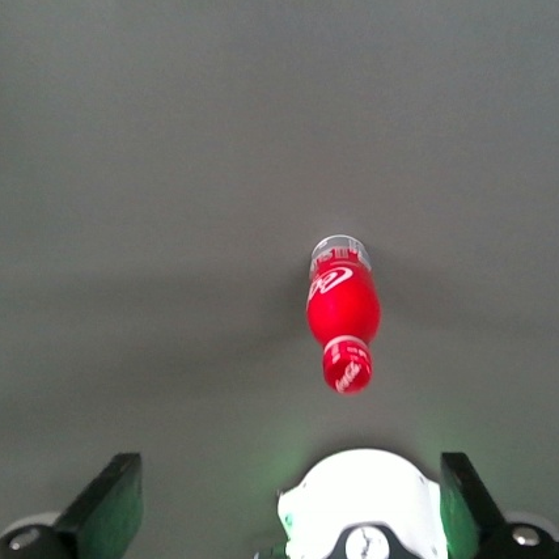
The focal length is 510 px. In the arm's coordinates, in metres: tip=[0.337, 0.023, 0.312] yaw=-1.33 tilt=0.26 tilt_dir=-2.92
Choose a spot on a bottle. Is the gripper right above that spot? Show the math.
Bottle: pixel (342, 304)
Going straight down, the gripper lands at: (308, 207)
Offset right in the image ≈ 0.025 m
Offset up in the image ≈ -0.032 m
Image right, in the arm's axes = (cos(yaw), sin(yaw)) = (cos(-1.33), sin(-1.33)) = (0.238, -0.971)
Image up, in the arm's axes = (-sin(yaw), cos(yaw)) = (0.971, 0.238)
Move = offset right × image right + offset up × image up = 0.025 × (0.238, -0.971) + (-0.032) × (0.971, 0.238) = (-0.025, -0.032) m
Target = tip + move = (0.337, 0.023) + (-0.025, -0.032) = (0.312, -0.009) m
Length of the move = √((-0.025)² + (-0.032)²) = 0.041 m
Lined up (within 0.02 m)? 0.041 ≥ 0.02, so no
